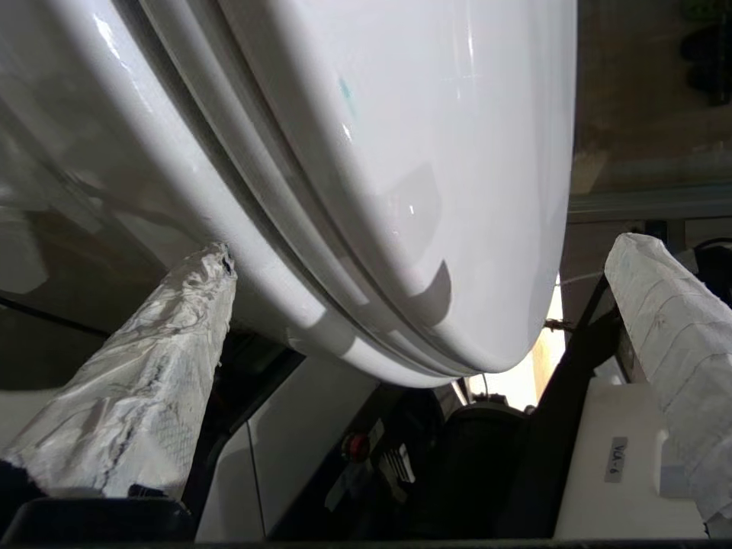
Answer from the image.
the lid @ [421, 191] observed depth: 16 cm.
greater camera distance (the spot at [9, 303], the spot at [417, 332]): The spot at [9, 303].
depth of the spot at [666, 141]: 123 cm.
